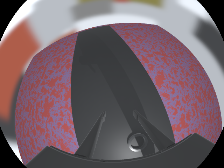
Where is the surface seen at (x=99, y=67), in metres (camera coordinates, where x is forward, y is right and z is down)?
(0.530, -0.093, -0.119)

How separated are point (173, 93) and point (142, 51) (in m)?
1.367

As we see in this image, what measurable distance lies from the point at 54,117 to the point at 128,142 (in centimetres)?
156.0

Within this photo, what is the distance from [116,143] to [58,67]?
90.71 inches

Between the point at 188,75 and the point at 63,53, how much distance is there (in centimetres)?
413.7

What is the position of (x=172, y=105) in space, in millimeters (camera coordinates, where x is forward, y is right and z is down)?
(1075, 1191, 429)

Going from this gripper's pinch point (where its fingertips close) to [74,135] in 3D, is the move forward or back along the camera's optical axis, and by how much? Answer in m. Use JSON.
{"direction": "forward", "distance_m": 0.825}

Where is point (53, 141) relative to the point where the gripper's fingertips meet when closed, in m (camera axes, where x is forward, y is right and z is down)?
(0.709, -1.211, 1.107)

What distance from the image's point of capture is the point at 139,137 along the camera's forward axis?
11.73 inches

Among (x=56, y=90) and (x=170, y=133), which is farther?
(x=56, y=90)

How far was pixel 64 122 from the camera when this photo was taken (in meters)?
1.062

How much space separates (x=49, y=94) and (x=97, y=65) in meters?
1.676

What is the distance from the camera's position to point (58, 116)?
1.113m

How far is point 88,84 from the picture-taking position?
46.7 centimetres

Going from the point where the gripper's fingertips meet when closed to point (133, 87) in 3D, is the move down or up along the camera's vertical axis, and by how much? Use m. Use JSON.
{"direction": "up", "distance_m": 0.034}

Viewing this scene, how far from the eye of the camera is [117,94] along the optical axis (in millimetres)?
424

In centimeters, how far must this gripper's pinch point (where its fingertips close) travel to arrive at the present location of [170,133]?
43.6

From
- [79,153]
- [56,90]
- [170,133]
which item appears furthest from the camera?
[56,90]

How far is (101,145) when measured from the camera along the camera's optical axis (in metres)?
0.290

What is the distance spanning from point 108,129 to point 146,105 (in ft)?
0.791

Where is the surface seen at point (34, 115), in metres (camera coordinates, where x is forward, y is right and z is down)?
(1.082, -2.059, 0.826)

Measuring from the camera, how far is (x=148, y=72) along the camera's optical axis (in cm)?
147.8

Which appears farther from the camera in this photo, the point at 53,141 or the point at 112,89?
the point at 53,141

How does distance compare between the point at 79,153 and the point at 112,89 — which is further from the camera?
the point at 112,89

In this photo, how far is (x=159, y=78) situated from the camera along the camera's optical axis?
1.382 m

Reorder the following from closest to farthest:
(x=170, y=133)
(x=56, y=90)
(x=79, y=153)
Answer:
(x=79, y=153)
(x=170, y=133)
(x=56, y=90)

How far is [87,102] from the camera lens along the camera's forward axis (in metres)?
0.410
